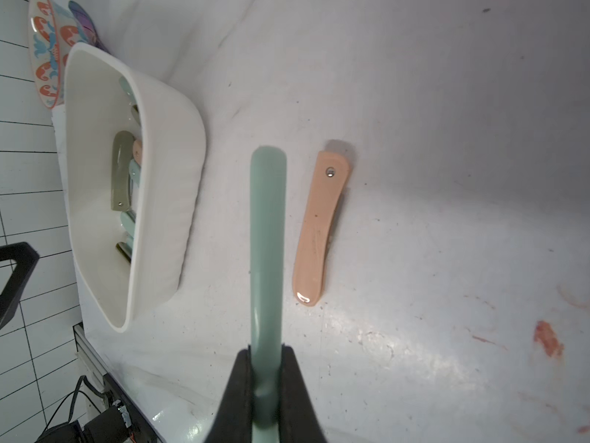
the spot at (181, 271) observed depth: 273 millimetres.
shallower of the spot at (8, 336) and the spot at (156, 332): The spot at (156, 332).
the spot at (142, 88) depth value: 157 millimetres.
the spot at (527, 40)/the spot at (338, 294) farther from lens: The spot at (338, 294).
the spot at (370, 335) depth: 167 millimetres.
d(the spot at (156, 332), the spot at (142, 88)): 303 millimetres.
